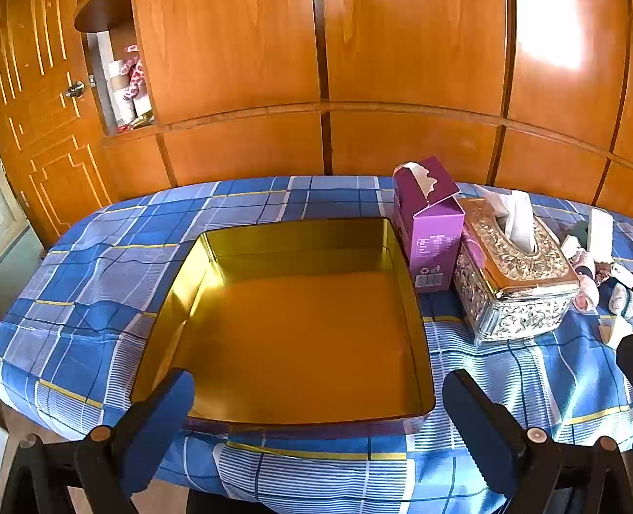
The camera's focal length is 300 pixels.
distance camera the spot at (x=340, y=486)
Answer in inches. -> About 7.8 inches
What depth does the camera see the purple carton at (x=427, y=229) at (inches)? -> About 11.8 inches
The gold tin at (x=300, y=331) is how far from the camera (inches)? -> About 13.3 inches
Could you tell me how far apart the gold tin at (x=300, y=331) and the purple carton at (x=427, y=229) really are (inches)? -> About 7.2 inches
